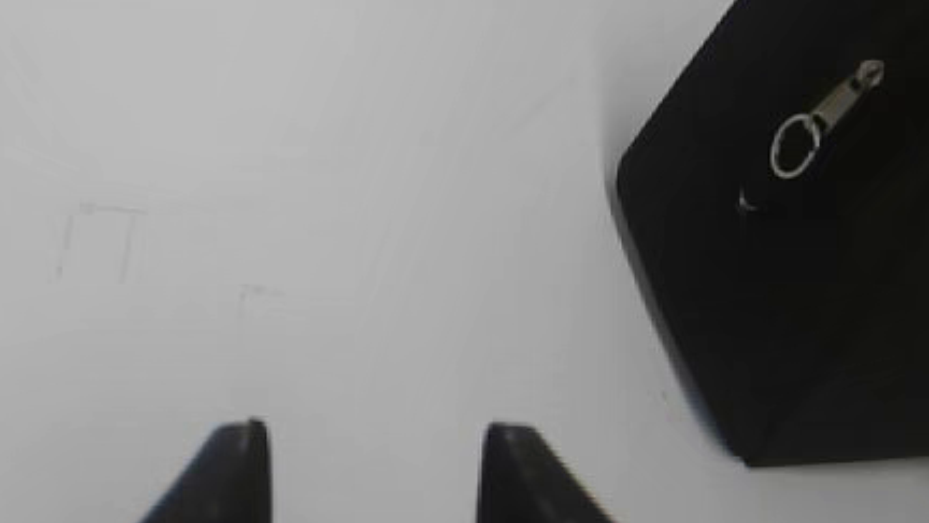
how much left or right till im lined up with the bag at x=848, y=315
Answer in meters.
=> 0.163 m right to line up with the bag at x=848, y=315.
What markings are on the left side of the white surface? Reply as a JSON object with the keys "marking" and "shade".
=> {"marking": "faint thin straight lines with right-angle corners", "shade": "grey"}
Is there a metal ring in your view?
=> Yes, there is a metal ring on the black object at the right.
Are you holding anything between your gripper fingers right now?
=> No, nothing.
How far forward, along the gripper's axis, is the bag at x=848, y=315 from the tips of the jaws? Answer in meters.
=> That'd be 0.229 m.
